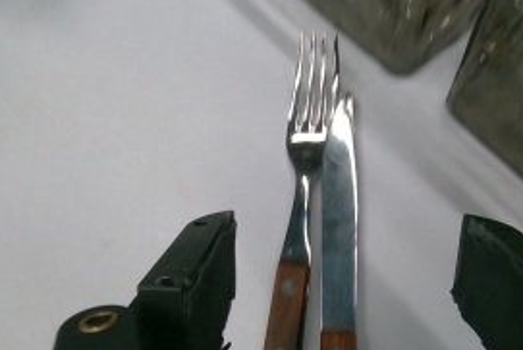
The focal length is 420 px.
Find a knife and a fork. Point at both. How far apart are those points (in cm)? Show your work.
Knife: at (338, 231), depth ≈ 17.3 cm
Fork: at (298, 219), depth ≈ 17.7 cm
Offset across the image ≈ 1.7 cm
Depth offset = 17.7 − 17.3 = 0.4 cm
Total distance = √(offset across the image² + depth offset²) = √(1.7² + 0.4²) = 1.7 cm
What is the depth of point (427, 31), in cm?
18.0
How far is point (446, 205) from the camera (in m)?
0.176
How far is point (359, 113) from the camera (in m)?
0.197
